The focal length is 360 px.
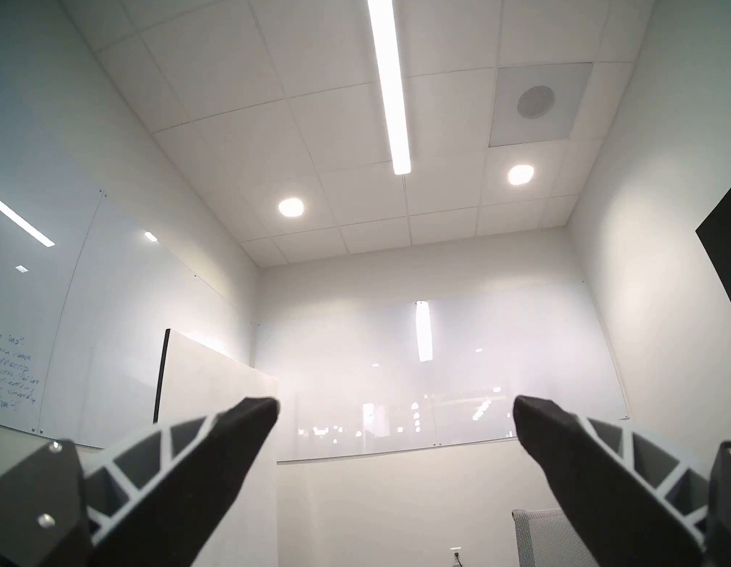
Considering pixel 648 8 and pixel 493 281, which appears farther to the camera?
pixel 493 281

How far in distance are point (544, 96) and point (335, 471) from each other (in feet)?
9.798

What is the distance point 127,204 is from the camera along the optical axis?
1945 mm

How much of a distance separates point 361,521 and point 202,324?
1821 millimetres

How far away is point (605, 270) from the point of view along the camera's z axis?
2.549 meters

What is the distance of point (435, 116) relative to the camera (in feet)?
7.251

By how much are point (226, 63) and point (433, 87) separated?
116.9 centimetres

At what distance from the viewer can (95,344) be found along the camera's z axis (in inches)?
62.18

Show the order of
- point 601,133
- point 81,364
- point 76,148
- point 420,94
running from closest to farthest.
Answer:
1. point 81,364
2. point 76,148
3. point 420,94
4. point 601,133

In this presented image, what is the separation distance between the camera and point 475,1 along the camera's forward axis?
160.5 centimetres

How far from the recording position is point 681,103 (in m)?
1.477

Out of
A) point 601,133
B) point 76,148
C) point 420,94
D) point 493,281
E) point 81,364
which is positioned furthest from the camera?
point 493,281

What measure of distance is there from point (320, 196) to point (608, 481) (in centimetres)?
284.6

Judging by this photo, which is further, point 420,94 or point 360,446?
point 360,446

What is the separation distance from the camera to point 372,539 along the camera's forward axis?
2.287 meters

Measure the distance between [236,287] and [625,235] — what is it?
3057 millimetres

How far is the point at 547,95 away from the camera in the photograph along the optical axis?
2.060m

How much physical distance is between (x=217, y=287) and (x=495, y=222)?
2429mm

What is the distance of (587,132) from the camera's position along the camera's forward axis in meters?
2.291

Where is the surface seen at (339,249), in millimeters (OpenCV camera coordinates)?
(-248, -327, 3411)

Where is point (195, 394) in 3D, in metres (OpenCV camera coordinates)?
(-0.916, 0.583, 1.848)

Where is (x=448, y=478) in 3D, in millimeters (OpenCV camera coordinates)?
(592, 1416, 2391)

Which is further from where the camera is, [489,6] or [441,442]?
[441,442]
